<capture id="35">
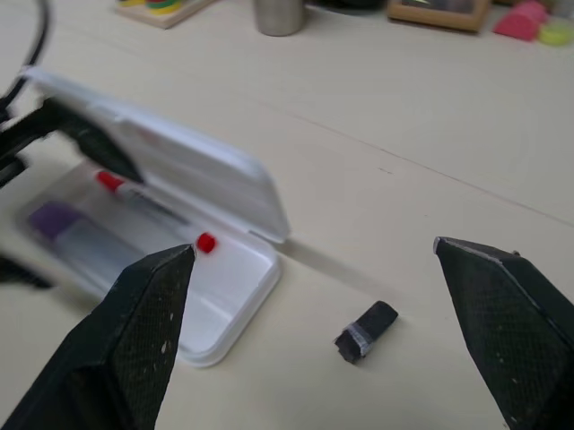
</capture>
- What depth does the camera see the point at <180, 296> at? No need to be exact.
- ~90 mm
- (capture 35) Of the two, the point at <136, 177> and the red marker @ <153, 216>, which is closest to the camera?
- The point at <136, 177>
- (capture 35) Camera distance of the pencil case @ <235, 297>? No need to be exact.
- ~231 mm
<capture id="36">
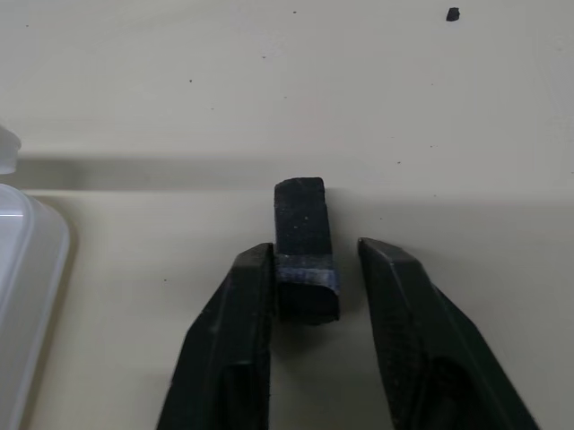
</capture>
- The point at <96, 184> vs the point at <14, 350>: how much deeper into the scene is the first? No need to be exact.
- ~28 mm
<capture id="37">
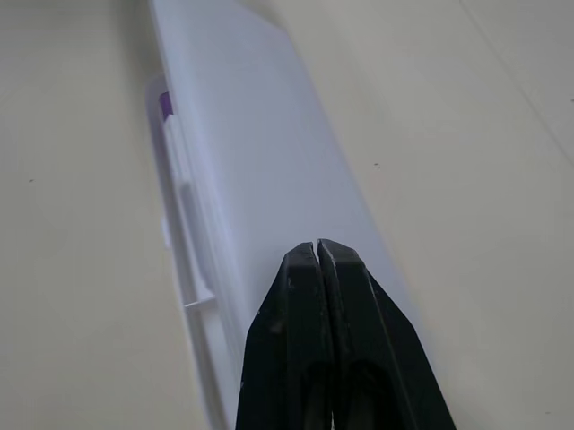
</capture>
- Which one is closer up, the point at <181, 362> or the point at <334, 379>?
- The point at <334, 379>
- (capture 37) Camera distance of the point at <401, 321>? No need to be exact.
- ~66 mm
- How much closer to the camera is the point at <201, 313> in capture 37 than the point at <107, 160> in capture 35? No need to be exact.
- 46 mm
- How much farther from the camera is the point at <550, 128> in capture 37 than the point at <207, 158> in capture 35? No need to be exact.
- 78 mm
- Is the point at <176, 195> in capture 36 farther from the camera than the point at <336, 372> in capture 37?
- Yes
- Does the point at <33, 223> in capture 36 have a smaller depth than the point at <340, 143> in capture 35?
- Yes
